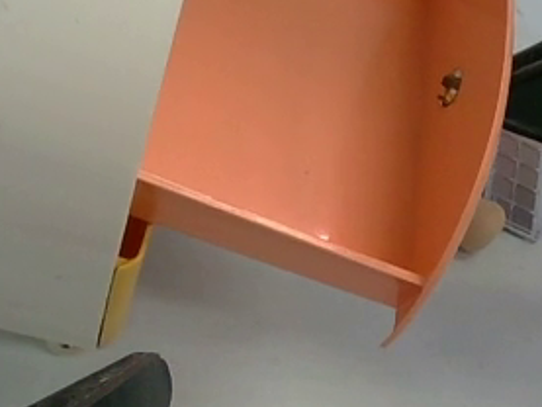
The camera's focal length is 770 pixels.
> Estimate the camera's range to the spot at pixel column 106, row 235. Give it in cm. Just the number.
26.2
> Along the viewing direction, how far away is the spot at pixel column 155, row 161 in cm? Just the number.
28.6
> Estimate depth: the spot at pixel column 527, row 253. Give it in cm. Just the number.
55.2
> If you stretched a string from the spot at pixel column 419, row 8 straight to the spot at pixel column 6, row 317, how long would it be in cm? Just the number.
23.0
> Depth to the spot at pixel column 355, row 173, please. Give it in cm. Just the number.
31.3
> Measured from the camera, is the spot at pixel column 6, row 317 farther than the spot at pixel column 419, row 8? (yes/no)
No.
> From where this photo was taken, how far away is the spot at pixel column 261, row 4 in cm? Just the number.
34.2
